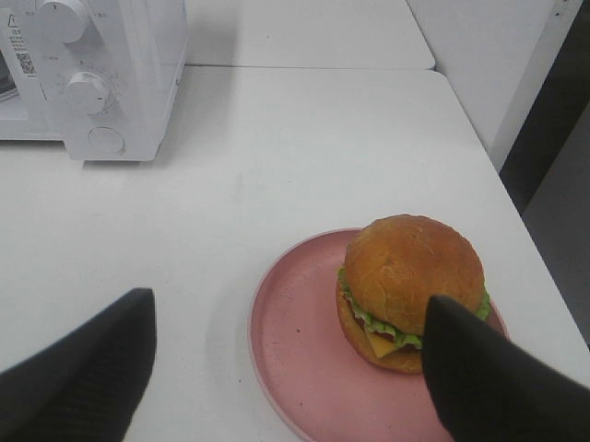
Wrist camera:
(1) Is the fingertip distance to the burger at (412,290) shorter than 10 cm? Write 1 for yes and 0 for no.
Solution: 0
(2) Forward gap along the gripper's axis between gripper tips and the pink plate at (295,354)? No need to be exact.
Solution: 20 cm
